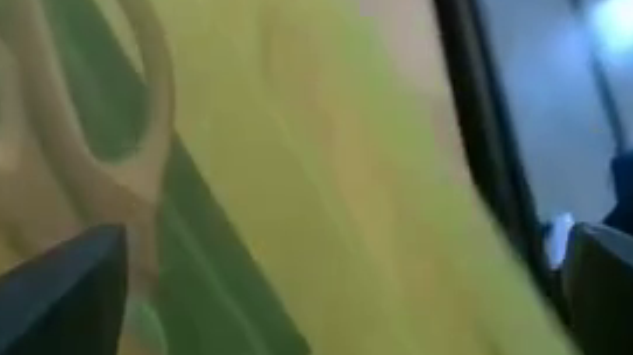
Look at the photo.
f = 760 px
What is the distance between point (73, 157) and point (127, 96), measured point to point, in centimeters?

~2.7cm

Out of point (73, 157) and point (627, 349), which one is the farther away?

point (73, 157)

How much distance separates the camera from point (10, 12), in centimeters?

~19.5cm

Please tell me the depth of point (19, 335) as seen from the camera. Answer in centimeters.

~7.2cm

